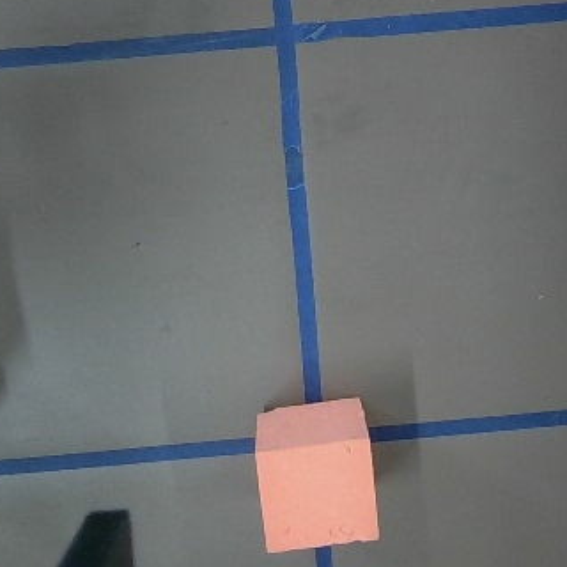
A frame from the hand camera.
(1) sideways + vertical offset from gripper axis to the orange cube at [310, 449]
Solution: 1.7 centimetres to the left and 8.4 centimetres down.
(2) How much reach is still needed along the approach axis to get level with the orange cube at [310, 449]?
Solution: 26.8 centimetres.
